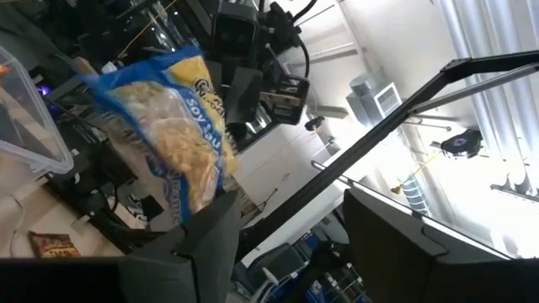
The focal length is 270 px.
In gripper coordinates, the offset from the fingertips to the snack bag @ (173, 134) is 3.1 in to the left, 0.1 in up and 3.5 in forward.
